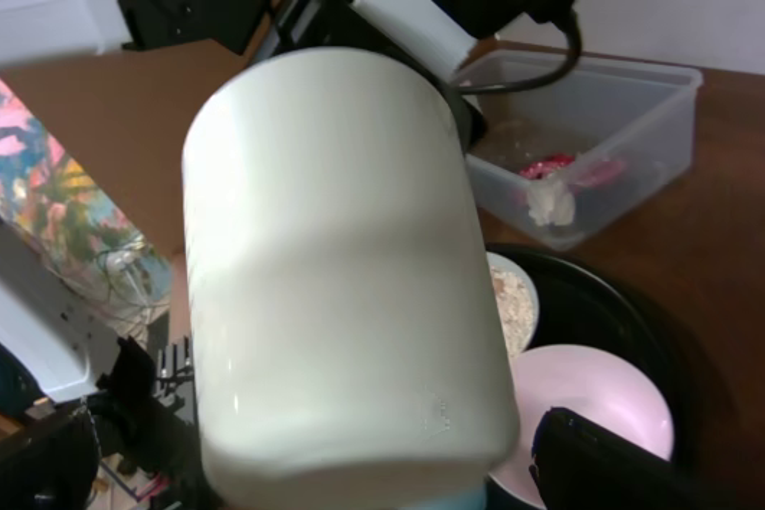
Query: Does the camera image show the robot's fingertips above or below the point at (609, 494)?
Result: The robot's fingertips appear above the point at (609, 494) in the camera image.
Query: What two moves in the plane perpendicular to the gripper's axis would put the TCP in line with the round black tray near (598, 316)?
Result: Go 24.0 centimetres right and 14.0 centimetres down.
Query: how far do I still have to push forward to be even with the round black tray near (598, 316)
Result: 27.3 centimetres ahead.
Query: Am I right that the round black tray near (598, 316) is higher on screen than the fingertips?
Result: Yes.
